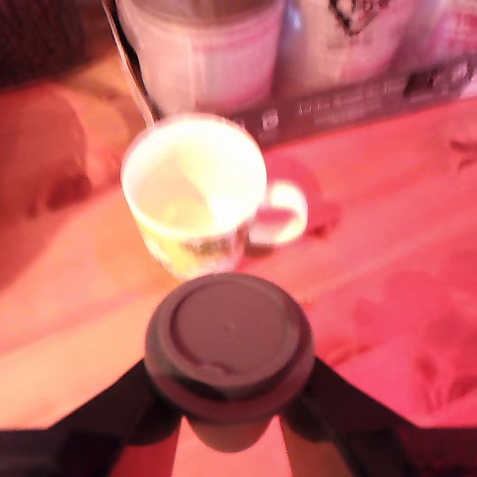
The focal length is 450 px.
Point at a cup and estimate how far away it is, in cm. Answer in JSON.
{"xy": [196, 186], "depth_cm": 31.2}
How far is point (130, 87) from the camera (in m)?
0.40
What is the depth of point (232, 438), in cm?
10.0
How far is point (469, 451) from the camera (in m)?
0.05
